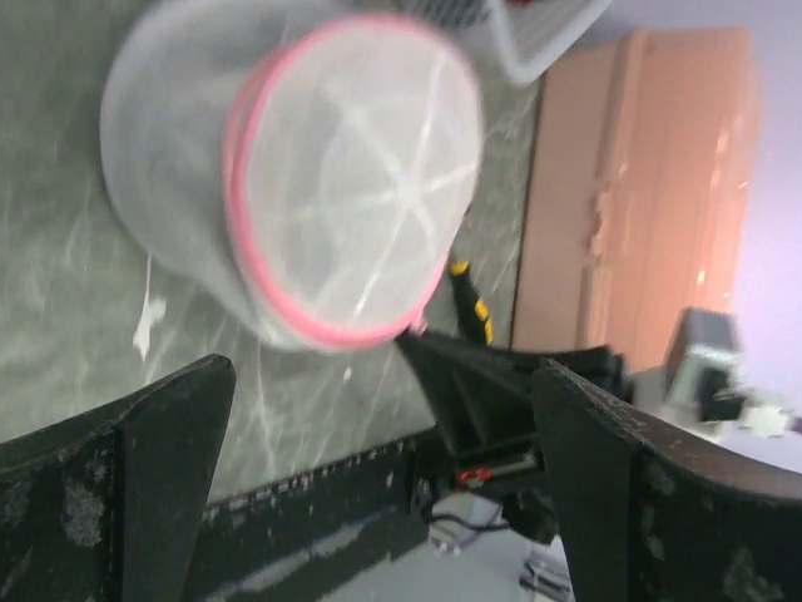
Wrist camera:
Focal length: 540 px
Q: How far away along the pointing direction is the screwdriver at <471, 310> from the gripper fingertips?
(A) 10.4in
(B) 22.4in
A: A
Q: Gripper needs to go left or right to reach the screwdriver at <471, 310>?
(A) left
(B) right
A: B
